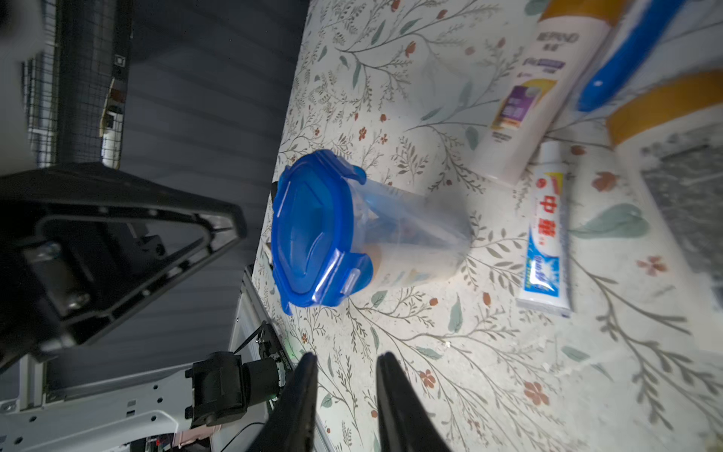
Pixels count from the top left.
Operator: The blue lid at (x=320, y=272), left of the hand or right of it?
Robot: Left.
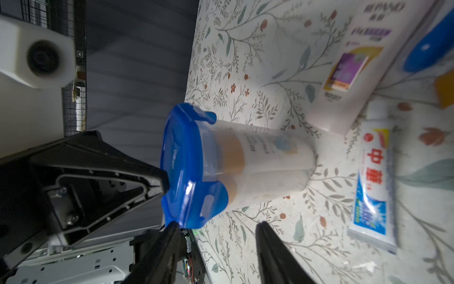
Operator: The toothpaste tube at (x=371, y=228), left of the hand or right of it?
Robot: Right.
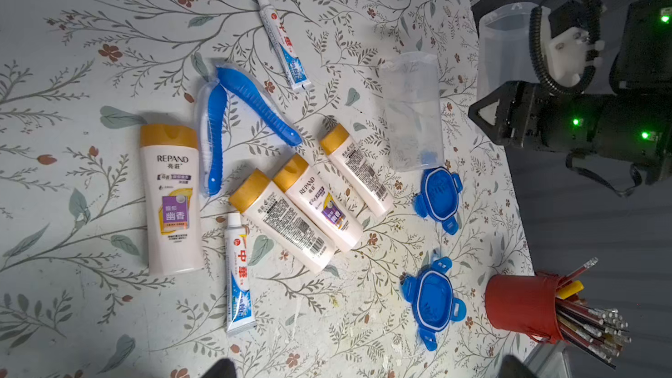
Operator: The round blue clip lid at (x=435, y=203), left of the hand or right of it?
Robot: Right.
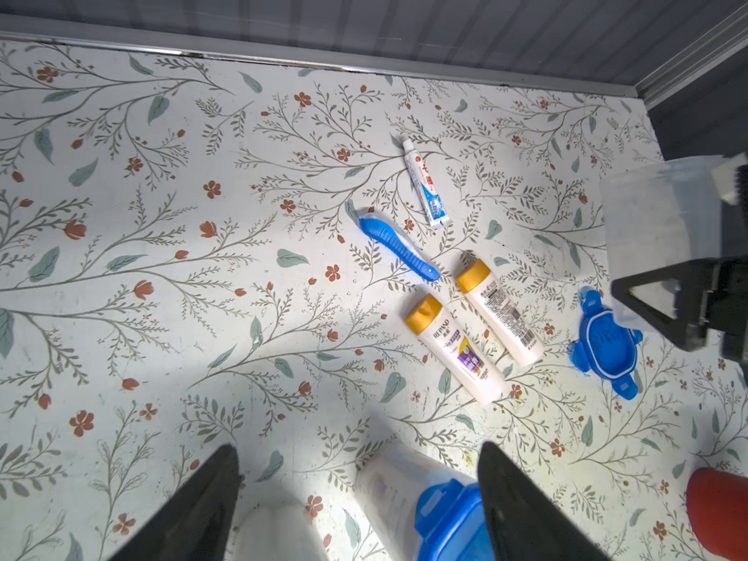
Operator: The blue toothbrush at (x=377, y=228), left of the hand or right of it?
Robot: Right.
